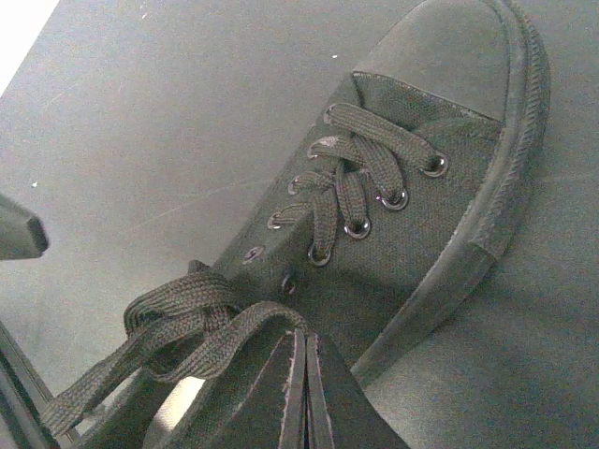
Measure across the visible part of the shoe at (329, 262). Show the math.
Physical span ~ 8.0 cm
Endpoints: (262, 199), (415, 343)
Span in the image = sqrt((415 - 262)**2 + (343 - 199)**2) = 210 px
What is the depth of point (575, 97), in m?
0.144
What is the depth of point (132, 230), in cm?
25.6
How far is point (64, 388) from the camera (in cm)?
23.6
